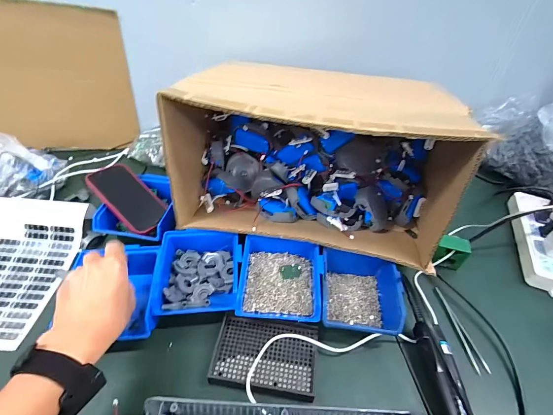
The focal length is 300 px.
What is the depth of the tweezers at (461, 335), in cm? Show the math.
Opposite edges: (435, 286), (489, 374)
Actual size across the line of sight ≈ 15.6 cm
Size in the image = √((489 − 435)² + (374 − 286)²) = 103 px
Distance from the camera = focal length × actual size ÷ size in the image = 300 × 15.6 ÷ 103 = 45.4 cm
